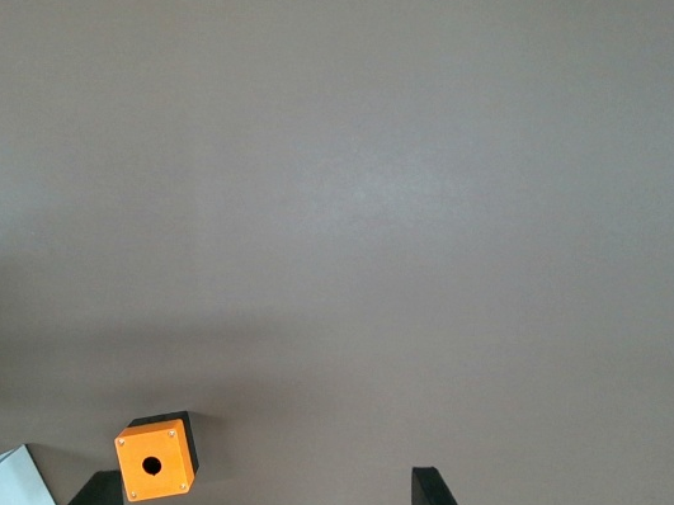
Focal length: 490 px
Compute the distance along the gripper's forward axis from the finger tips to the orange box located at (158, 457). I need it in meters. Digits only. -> 0.375
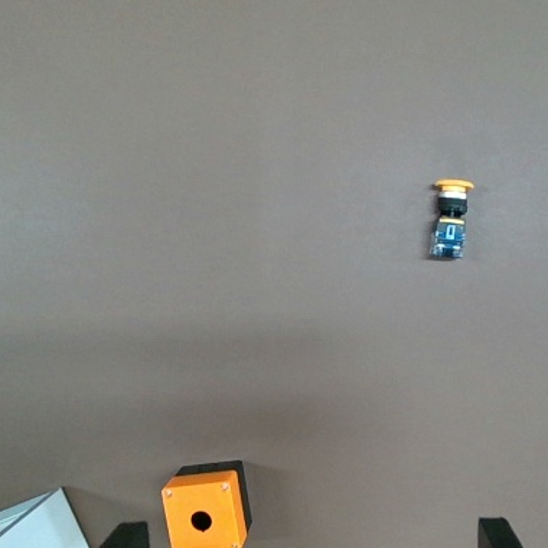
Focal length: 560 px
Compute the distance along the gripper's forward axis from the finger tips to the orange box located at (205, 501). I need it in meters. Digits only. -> 0.390
